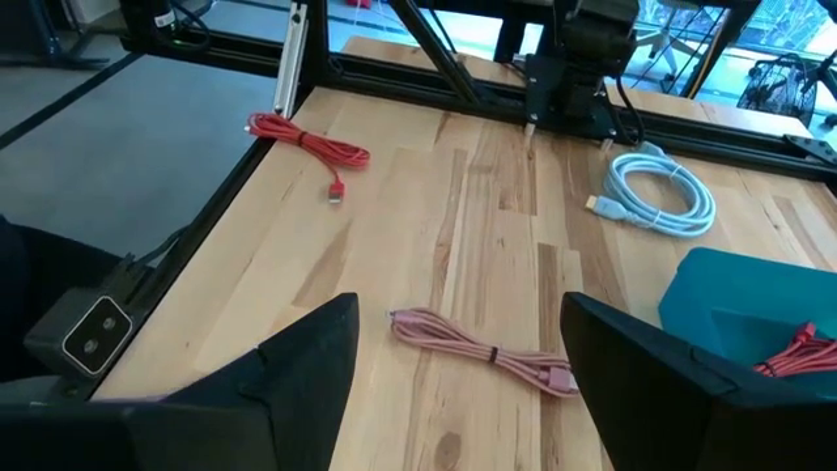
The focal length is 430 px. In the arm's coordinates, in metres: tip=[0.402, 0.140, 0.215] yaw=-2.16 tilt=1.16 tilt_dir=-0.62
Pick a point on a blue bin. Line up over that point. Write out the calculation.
Blue bin: at (739, 300)
Where the gripper would land: below the picture
Offset right in the picture: about 0.292 m
Offset up in the picture: about 0.172 m
Picture right, in the arm's axes = (cos(yaw), sin(yaw)) = (cos(-2.16), sin(-2.16)) = (-0.556, -0.831)
Picture up, in the arm's axes = (-sin(yaw), cos(yaw)) = (0.831, -0.556)
Move = offset right * picture right + offset up * picture up = 0.292 * (-0.556, -0.831) + 0.172 * (0.831, -0.556) = (-0.019, -0.338) m
Goal = tip + move = (0.402, 0.140) + (-0.019, -0.338) = (0.383, -0.198) m
Length of the move = sqrt((-0.019)^2 + (-0.338)^2) = 0.339 m
Lined up to begin with (within 0.02 m)? 0.339 >= 0.02, so no
